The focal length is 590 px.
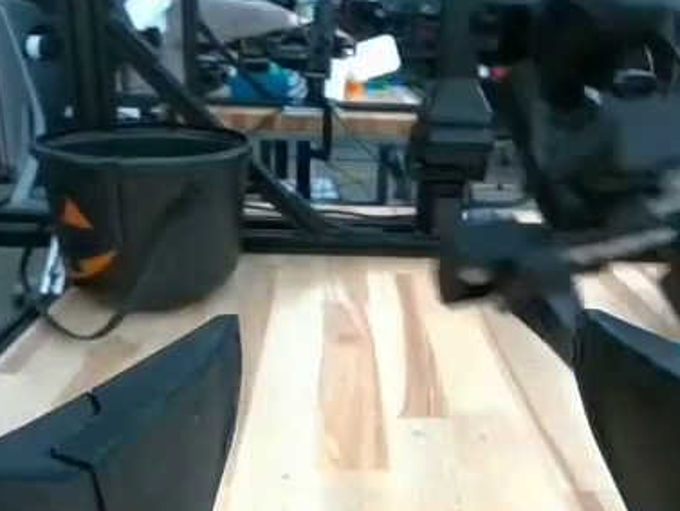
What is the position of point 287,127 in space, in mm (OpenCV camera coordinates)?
(-137, -343, 1571)

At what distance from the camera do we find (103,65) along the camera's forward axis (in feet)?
1.852

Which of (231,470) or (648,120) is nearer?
(648,120)

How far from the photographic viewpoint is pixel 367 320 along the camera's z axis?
19.87 inches

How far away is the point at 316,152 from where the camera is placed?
5.369 feet

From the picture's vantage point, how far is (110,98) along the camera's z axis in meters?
0.577

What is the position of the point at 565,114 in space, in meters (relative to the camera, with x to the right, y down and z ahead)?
(0.122, -0.076, 0.311)

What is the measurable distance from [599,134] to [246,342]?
0.982 feet

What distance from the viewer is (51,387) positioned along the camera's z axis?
402 millimetres

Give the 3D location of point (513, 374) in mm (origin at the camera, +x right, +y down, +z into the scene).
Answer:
(129, 88, 431)

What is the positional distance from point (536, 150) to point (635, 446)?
0.851 feet

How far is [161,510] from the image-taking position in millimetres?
74

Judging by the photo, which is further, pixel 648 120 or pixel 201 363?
pixel 648 120

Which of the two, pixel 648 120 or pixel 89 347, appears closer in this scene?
pixel 648 120

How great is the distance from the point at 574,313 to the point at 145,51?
47.0 centimetres

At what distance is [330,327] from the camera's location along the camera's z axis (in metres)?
0.489

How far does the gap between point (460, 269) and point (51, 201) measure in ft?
1.130

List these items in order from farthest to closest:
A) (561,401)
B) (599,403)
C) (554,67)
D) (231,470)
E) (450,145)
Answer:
(450,145), (561,401), (231,470), (554,67), (599,403)

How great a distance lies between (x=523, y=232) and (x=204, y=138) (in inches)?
14.68

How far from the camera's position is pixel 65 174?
44.1cm

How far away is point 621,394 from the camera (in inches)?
3.48

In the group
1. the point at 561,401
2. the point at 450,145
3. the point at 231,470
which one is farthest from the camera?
the point at 450,145

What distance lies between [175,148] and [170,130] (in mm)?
20
